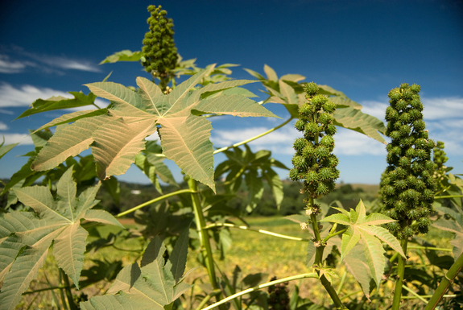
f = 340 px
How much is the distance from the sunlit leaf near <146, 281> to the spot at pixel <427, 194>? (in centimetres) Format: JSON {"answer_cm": 46.7}
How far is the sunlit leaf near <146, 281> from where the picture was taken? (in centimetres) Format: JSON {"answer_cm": 54.1}
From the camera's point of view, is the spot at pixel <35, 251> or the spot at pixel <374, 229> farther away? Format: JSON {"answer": "spot at pixel <35, 251>"}
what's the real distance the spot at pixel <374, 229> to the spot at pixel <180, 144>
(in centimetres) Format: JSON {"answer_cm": 27.4}
